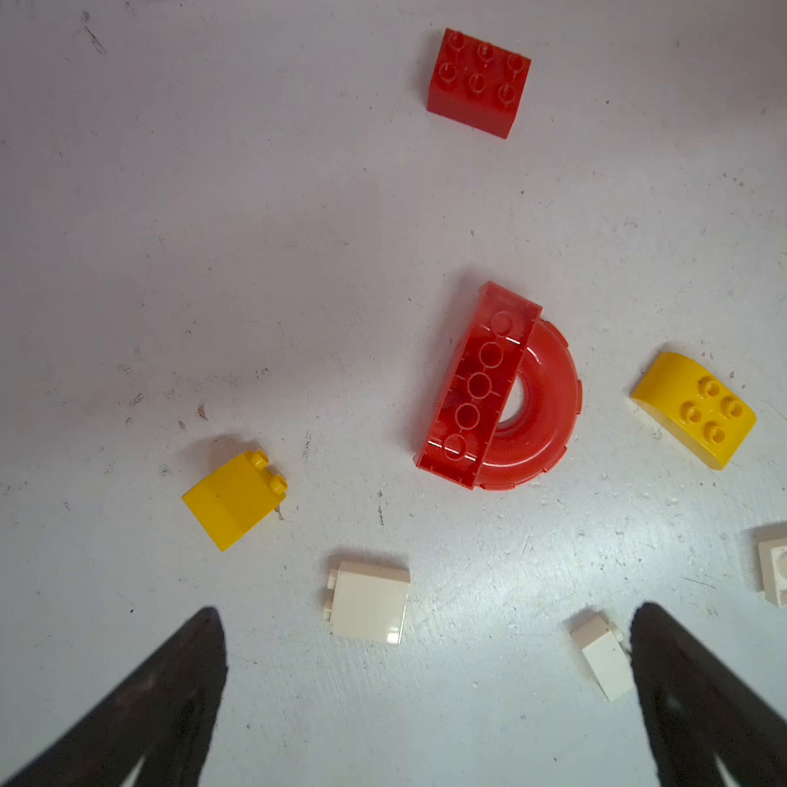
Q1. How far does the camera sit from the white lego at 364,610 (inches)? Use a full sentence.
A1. The estimated depth of the white lego at 364,610 from the camera is 8.9 in.

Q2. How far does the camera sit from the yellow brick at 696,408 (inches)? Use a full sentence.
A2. The estimated depth of the yellow brick at 696,408 from the camera is 9.0 in.

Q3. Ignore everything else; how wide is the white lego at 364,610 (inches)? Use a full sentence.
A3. The breadth of the white lego at 364,610 is about 1.5 in.

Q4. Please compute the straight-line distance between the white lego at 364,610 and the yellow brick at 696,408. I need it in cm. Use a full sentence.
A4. The vector from the white lego at 364,610 to the yellow brick at 696,408 has a length of 19.9 cm.

